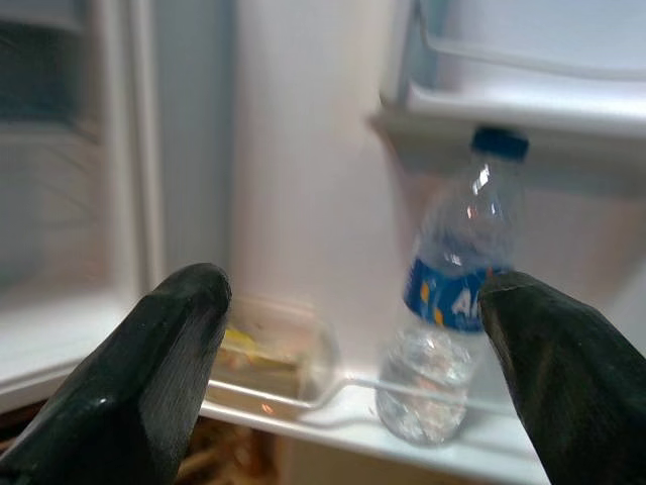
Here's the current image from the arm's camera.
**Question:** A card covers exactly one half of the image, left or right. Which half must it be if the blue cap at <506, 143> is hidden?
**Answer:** Right.

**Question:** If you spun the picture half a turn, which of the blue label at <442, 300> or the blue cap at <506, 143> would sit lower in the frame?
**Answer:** The blue cap.

